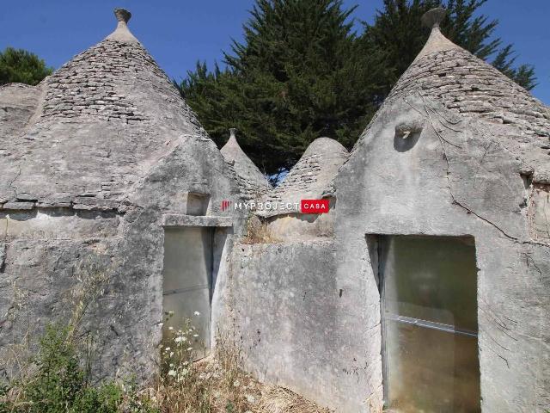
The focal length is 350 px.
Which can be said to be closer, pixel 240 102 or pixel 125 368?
pixel 125 368

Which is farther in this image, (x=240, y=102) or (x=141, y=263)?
(x=240, y=102)

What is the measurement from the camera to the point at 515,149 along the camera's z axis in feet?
12.0

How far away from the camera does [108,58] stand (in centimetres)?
609

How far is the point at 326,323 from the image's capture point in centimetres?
423

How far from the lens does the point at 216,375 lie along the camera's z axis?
15.6 ft

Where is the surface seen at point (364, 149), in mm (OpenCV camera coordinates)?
(1038, -661, 4062)

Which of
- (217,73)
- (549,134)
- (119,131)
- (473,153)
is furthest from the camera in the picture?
(217,73)

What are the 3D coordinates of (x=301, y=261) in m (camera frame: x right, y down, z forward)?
(0.34, 0.71, 4.56)

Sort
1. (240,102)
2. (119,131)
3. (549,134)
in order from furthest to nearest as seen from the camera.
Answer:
1. (240,102)
2. (119,131)
3. (549,134)

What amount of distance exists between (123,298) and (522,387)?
416 centimetres

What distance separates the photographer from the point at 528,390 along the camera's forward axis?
113 inches

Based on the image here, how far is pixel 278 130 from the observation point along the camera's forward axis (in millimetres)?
14641

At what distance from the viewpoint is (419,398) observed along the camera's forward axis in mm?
3725

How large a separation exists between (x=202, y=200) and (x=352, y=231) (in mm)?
2405

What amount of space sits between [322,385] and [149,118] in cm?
462

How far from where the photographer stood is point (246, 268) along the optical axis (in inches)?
207

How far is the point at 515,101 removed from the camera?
4.34 m

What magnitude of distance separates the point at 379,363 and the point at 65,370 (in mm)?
3297

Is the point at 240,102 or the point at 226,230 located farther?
the point at 240,102

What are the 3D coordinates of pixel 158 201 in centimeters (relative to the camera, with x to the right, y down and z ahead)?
(-155, -6, 467)

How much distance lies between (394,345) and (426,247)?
46.4 inches

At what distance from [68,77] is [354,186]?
16.6 ft
